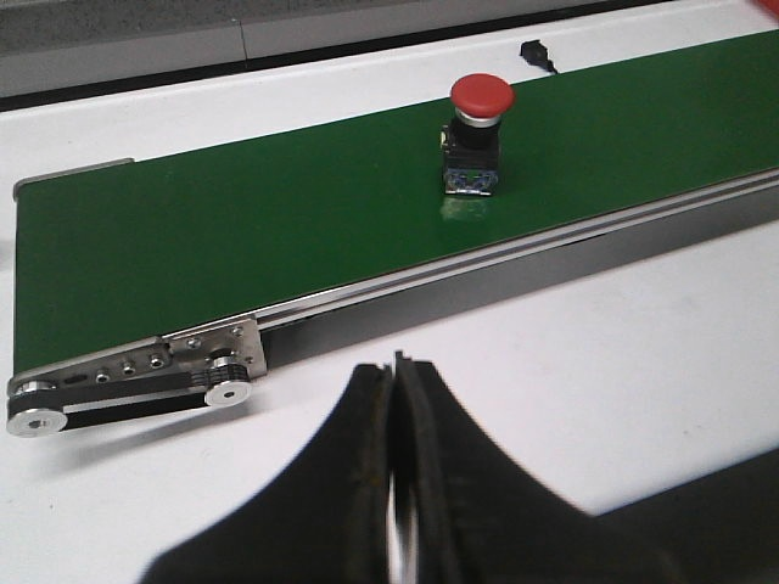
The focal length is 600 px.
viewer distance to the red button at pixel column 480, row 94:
35.9 cm
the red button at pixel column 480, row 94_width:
3.8 cm
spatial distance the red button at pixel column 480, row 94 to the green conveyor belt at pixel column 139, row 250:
23.0 cm
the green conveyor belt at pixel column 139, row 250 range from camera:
37.2 cm
